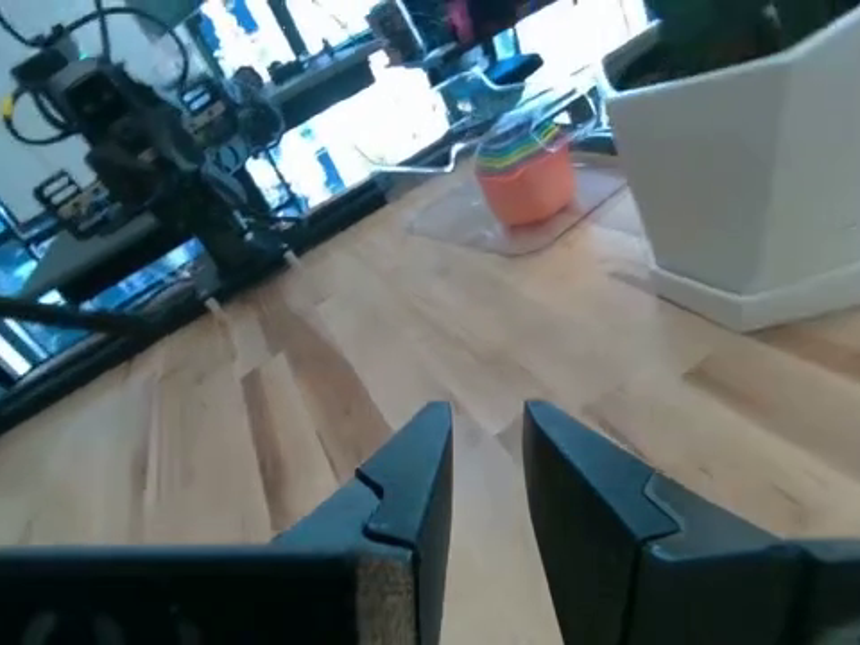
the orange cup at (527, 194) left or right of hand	Right
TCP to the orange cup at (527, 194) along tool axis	403 mm
